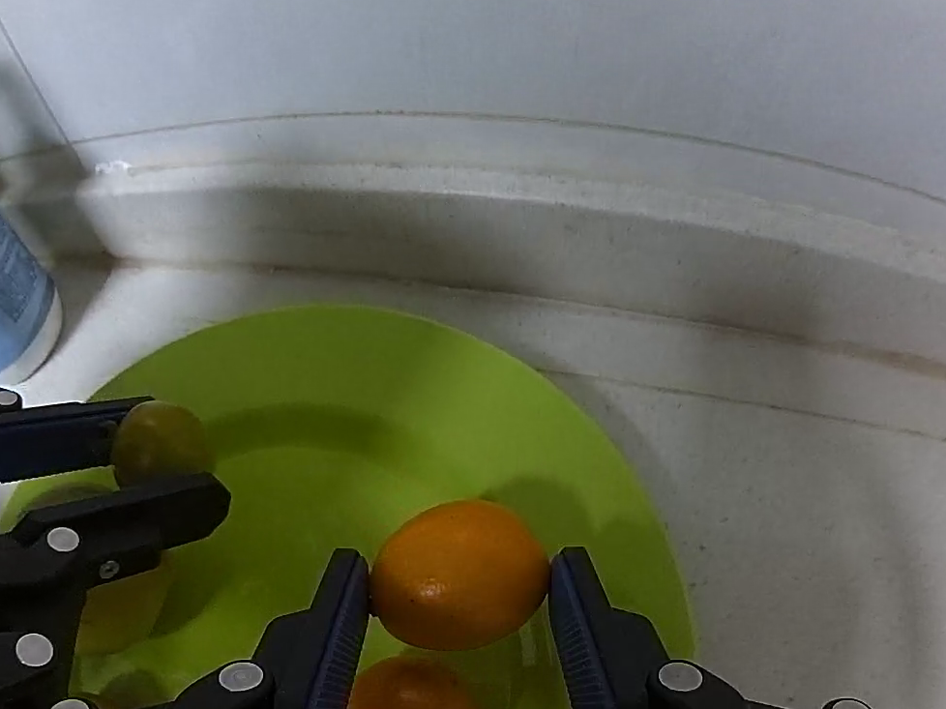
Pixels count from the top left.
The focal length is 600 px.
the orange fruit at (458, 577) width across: 35mm
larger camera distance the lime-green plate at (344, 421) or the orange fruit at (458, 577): The lime-green plate
